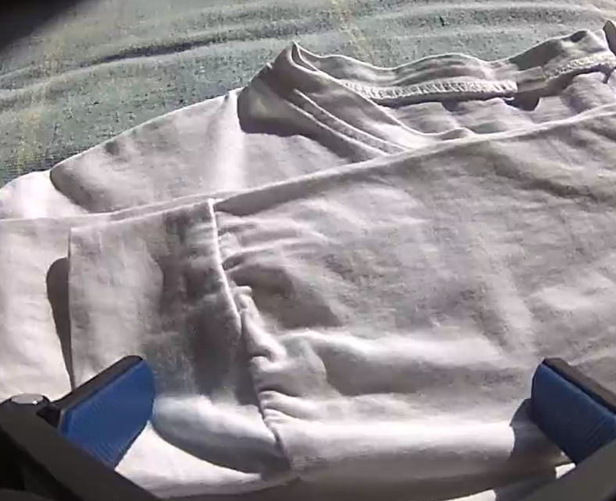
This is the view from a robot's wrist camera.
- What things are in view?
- A folded white long-sleeved top, a pale green cloth under it, and two gripper fingers with blue pads.
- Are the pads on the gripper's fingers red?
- No, the pads are blue.
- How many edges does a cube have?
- A cube has 12 edges.
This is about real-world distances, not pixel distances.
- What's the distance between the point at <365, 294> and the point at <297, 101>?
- 99 mm.
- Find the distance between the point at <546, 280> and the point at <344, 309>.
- 61 mm.
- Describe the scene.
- A white garment lies folded on a pale green cloth in bright light, with its neckline towards the top and a gathered cuff across the front. The blue-padded fingers of a gripper reach in from the lower left and lower right corners.
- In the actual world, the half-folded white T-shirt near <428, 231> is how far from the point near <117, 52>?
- 192 mm.
